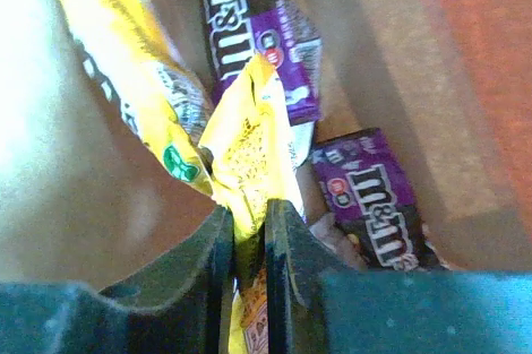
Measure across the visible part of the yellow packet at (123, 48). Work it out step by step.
Actual span ≈ 3.1 cm
Edges: (87, 71), (160, 27)
Span in pixels = √((160 - 87)² + (71 - 27)²) = 85 px
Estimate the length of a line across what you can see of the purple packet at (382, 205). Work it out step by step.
Actual span ≈ 5.2 cm
Edges: (338, 223), (412, 193)
Span in pixels = √((412 - 338)² + (223 - 193)²) = 80 px
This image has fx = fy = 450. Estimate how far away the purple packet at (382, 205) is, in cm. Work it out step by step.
Distance from the camera = focal length × actual span / span in pixels = 450 × 5.2 / 80 = 29.2 cm
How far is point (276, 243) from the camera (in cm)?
10.1
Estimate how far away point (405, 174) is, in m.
0.297
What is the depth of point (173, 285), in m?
0.076
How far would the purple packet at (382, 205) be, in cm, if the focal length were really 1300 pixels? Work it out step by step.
Distance from the camera = focal length × actual span / span in pixels = 1300 × 5.2 / 80 = 84.5 cm
